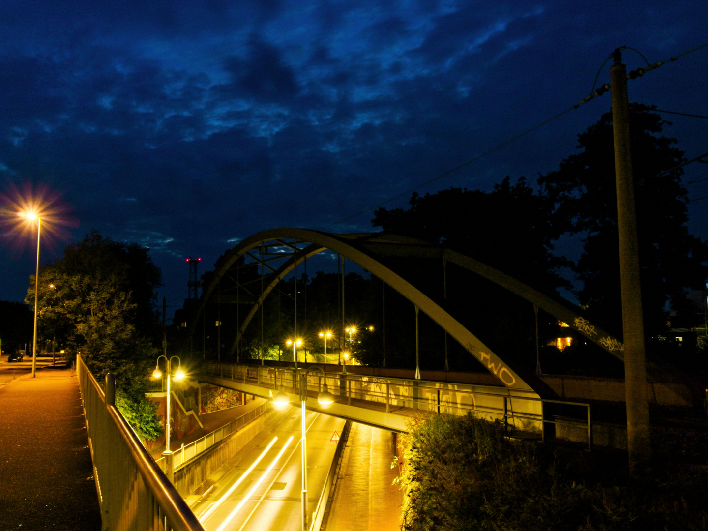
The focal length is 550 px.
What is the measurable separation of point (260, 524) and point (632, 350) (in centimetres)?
1586

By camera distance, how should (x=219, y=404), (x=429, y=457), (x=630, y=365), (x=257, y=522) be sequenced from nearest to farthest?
(x=630, y=365) → (x=429, y=457) → (x=257, y=522) → (x=219, y=404)

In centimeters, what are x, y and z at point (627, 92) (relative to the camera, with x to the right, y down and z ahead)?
(428, -271, 870)

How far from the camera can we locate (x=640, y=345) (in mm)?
8377

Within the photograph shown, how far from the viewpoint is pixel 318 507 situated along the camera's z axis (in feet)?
62.7

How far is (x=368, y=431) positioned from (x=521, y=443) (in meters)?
27.6

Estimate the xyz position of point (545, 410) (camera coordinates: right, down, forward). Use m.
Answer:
(4.07, 3.09, 11.78)

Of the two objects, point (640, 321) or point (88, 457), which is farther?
point (640, 321)

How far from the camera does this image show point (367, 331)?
3347 centimetres

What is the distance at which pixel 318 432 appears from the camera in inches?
1460

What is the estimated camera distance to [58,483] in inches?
220

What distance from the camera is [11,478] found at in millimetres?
5740

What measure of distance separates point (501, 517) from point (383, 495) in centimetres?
1383

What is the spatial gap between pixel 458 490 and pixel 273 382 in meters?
16.1

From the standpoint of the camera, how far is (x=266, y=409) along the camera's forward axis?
38619mm

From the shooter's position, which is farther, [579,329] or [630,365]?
[579,329]

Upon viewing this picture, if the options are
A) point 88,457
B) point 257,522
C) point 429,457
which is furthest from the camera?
point 257,522

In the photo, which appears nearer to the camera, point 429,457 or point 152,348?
point 429,457

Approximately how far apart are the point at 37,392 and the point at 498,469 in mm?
12438

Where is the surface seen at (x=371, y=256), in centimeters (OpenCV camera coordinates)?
(64, -33, 2056)

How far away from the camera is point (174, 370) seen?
35.8 m

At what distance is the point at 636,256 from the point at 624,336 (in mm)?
1218

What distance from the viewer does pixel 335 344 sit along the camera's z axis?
195ft
